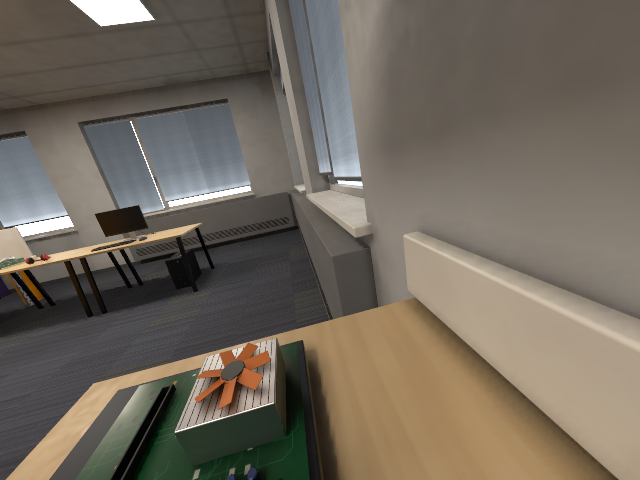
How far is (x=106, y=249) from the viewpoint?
2.698 m

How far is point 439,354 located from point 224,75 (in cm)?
531.6

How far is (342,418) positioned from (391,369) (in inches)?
3.96

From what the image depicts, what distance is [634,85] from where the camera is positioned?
0.504ft

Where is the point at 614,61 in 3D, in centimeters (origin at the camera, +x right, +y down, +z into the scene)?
(20.5, -12.5, 16.0)

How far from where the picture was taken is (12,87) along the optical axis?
3.291 metres

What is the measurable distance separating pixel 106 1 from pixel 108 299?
3.429 meters

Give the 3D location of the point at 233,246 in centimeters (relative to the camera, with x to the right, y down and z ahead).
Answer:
(-180.1, 13.5, 476.4)

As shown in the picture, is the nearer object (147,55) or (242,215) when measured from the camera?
(147,55)

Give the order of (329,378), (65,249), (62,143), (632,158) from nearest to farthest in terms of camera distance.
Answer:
(632,158)
(329,378)
(62,143)
(65,249)

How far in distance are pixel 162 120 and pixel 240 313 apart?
4244 mm

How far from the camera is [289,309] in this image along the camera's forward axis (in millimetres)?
2119

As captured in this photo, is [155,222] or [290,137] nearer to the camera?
[290,137]

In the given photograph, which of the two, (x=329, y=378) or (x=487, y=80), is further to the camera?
(x=329, y=378)

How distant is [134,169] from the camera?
4.447 m

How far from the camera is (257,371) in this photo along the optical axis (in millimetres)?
273

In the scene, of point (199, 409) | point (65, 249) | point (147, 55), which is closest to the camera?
point (199, 409)

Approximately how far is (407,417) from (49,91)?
6.003 metres

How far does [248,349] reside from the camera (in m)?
0.301

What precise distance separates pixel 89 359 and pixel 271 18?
3.505 metres

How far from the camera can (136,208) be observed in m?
2.980

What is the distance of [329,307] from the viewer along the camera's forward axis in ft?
4.524

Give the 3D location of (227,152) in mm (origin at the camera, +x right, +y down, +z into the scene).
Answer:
(-1870, -1769, 4627)
